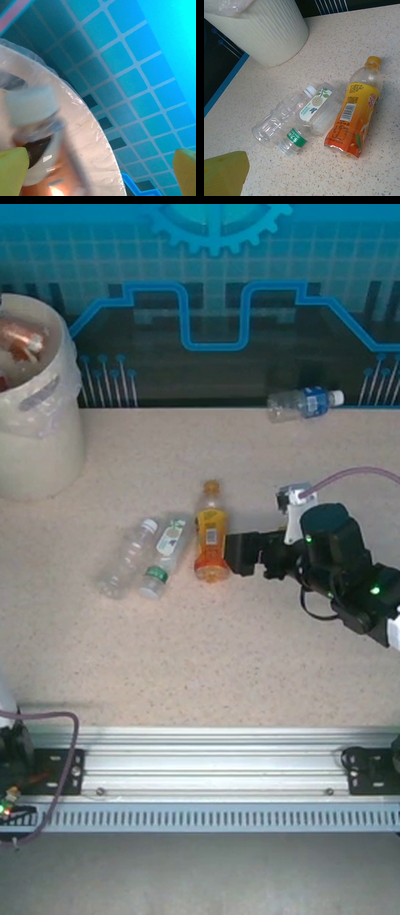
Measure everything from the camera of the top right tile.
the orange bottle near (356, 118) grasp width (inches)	2
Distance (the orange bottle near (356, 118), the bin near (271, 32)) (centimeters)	34
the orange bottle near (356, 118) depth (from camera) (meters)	0.26
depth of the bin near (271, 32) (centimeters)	44
